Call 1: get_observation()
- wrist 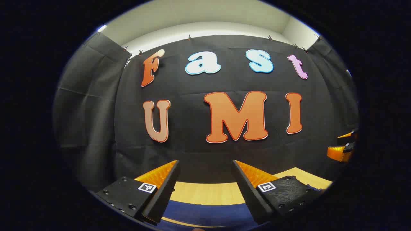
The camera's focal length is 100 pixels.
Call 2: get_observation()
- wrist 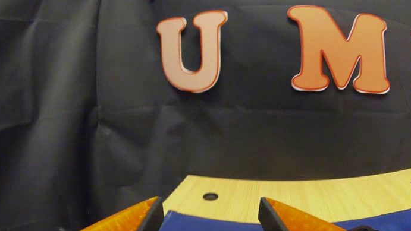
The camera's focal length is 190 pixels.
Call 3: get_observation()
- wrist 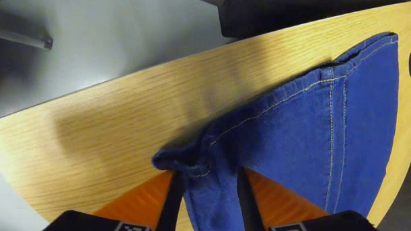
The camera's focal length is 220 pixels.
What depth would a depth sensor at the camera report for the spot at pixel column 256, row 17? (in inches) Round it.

30

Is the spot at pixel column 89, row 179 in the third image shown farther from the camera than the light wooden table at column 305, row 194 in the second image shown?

Nope

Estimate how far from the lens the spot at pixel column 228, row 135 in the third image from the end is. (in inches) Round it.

24

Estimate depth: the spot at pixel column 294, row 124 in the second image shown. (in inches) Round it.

25

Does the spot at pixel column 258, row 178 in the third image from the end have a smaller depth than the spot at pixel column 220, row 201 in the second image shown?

Yep

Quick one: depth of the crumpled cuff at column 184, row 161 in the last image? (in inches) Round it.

6

